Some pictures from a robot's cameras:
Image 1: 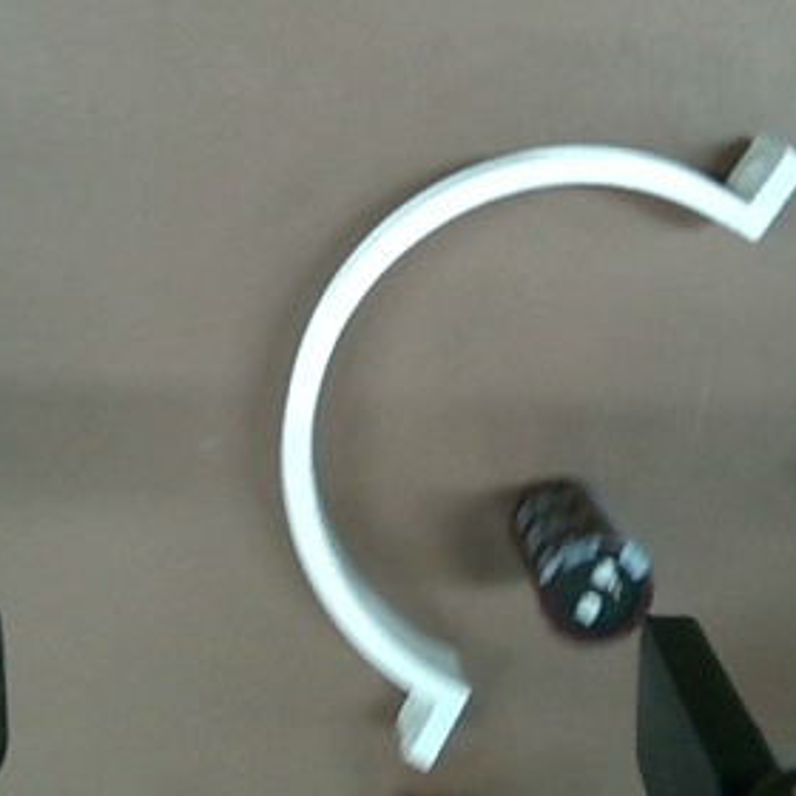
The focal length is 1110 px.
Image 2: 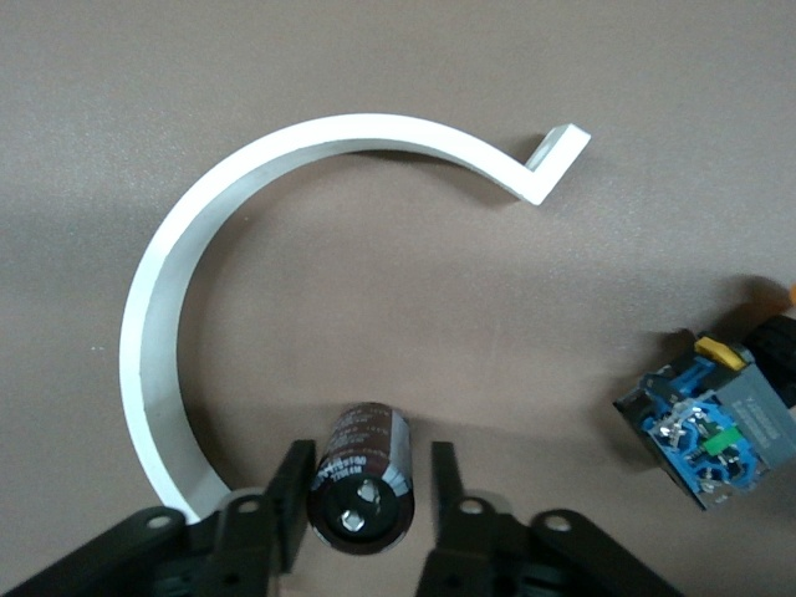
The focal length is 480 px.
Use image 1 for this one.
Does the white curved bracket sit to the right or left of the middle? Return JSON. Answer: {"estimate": "right"}
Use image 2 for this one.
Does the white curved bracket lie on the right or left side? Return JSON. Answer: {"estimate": "left"}
